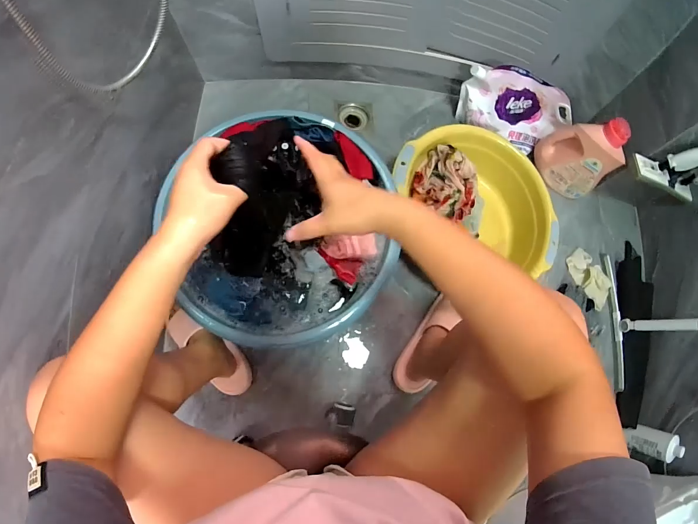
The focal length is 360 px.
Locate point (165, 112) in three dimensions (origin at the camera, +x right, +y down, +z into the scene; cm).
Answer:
(-36.3, -32.9, 64.6)

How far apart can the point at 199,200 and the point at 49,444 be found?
0.258m

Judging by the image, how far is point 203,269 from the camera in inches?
24.56

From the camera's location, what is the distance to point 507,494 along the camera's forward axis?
322 millimetres

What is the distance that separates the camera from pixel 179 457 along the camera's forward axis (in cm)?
36.1

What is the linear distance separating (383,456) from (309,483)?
0.173 meters

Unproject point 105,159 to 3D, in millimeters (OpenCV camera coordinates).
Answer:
(-367, -177, 459)

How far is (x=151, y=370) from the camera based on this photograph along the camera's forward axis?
40.8cm

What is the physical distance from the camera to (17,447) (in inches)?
9.33

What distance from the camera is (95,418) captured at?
22.4 centimetres

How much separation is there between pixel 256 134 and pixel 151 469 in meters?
0.595

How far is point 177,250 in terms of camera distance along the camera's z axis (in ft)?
0.942

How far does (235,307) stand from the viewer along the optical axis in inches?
24.39

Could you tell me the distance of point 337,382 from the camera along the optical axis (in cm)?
76.0

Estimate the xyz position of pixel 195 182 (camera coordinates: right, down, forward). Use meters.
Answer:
(-0.135, -0.076, 0.302)

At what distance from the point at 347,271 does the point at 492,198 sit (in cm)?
47.0

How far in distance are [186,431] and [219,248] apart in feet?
1.130

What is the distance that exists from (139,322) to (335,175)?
255 millimetres
